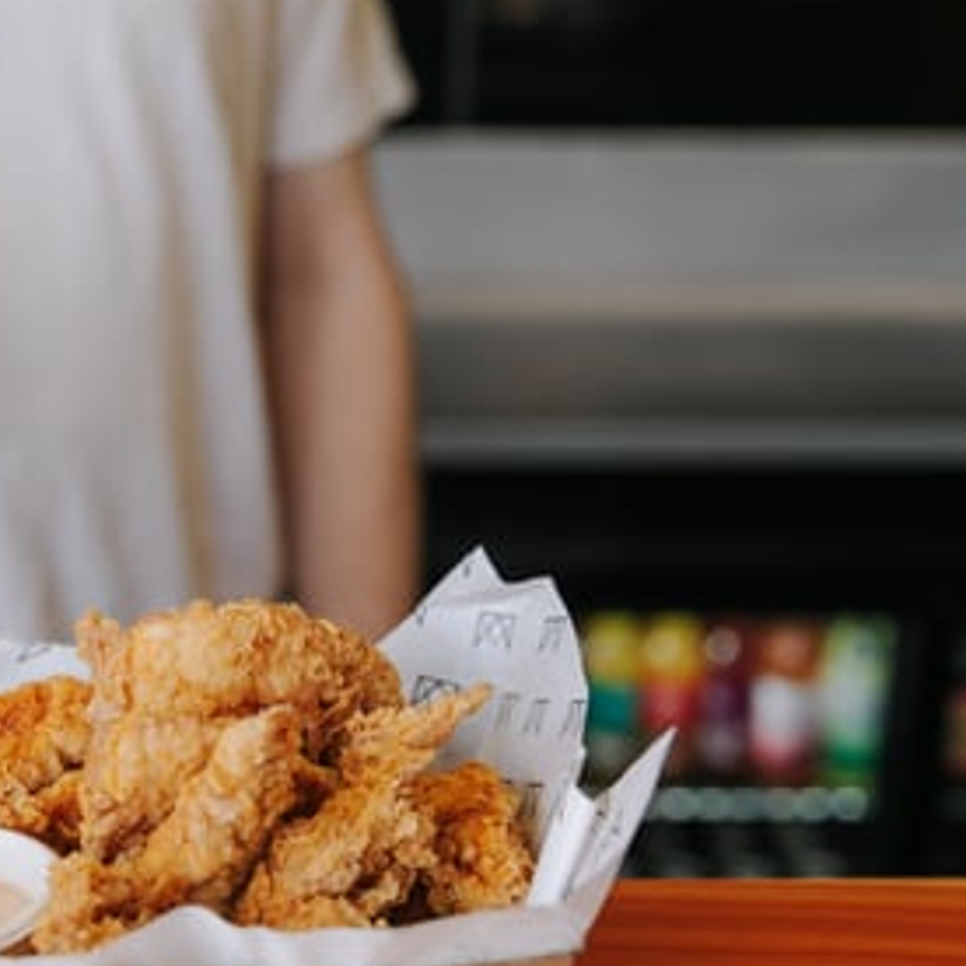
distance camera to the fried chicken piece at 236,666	70 cm.
